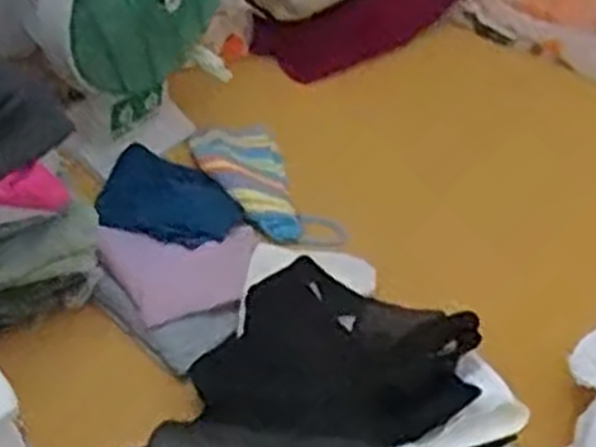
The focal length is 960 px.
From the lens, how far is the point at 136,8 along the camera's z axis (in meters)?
1.214

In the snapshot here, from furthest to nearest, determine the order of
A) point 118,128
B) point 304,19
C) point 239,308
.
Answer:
point 304,19
point 118,128
point 239,308

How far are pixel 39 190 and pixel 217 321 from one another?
0.979 ft

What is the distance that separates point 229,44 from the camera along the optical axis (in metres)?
1.547

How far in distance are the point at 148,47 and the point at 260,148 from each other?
229 millimetres

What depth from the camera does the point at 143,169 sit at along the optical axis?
1.291 m

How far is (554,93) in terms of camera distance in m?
1.682

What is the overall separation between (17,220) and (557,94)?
1.017 meters

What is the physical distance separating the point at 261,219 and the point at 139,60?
266mm

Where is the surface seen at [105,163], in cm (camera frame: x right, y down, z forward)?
(-27.3, -8.6, 134.6)

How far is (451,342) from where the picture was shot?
1.116 meters

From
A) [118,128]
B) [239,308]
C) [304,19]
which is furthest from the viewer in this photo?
[304,19]

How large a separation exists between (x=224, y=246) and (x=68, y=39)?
0.328 m

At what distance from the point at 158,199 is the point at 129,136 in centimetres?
16.0

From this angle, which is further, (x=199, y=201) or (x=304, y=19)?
(x=304, y=19)

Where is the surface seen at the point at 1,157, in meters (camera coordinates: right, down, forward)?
(-0.291, -0.067, 0.915)

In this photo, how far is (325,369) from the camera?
1.096 meters

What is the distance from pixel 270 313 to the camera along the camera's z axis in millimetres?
1132

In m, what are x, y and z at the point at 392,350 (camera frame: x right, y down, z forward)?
(0.099, 0.140, 1.096)

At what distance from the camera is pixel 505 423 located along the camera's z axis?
1054 mm

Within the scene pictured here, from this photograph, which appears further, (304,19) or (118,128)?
(304,19)

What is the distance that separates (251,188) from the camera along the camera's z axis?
1.333 metres
